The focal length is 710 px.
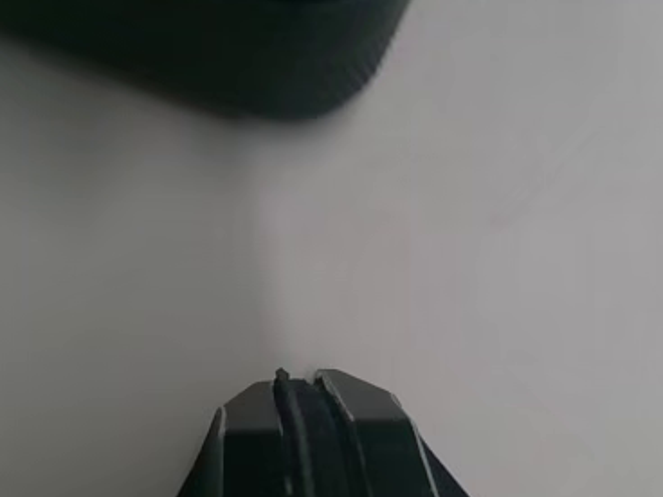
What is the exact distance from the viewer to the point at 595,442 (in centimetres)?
10.0

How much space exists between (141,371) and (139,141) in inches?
1.40

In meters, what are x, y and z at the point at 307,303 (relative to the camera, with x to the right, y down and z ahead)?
(-0.004, 0.008, 0.102)

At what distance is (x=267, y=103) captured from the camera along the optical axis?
11.0 centimetres

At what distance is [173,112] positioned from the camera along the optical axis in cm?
10.9

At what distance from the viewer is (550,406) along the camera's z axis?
0.333 ft

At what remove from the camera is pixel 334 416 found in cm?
7.3

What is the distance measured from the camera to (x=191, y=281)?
100 mm

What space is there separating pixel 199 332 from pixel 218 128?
1.28 inches

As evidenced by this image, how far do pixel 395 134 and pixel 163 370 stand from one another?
52 millimetres

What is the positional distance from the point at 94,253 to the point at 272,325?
28 millimetres

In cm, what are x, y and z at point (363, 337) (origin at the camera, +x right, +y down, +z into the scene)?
(0.4, 1.3, 10.1)

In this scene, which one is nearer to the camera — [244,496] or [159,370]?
[244,496]

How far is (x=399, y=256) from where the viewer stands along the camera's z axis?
0.351 ft

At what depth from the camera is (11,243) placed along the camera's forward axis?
97 mm

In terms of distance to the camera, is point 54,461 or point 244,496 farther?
point 54,461

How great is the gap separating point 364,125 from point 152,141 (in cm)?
3.3

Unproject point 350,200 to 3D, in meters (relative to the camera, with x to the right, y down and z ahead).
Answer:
(0.003, -0.007, 0.109)

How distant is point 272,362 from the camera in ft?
0.320

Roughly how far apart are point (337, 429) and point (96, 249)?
48 millimetres
